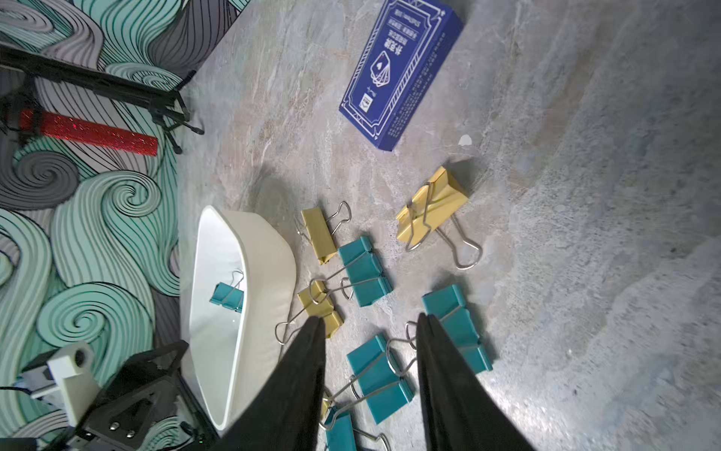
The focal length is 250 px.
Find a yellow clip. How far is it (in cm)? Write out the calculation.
Position in the image: (431, 202)
Endpoints: (398, 239), (456, 180)
Size in pixels = sqrt((456 - 398)**2 + (239 - 180)**2) = 83 px
True size ~ 5.8 cm
Depth = focal length * true size / size in pixels = 250 * 5.8 / 83 = 17.5 cm
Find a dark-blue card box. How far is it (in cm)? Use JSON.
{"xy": [401, 73], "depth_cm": 18.2}
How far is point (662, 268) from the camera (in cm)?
11.1
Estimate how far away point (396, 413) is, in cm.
19.8
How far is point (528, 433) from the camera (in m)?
0.142
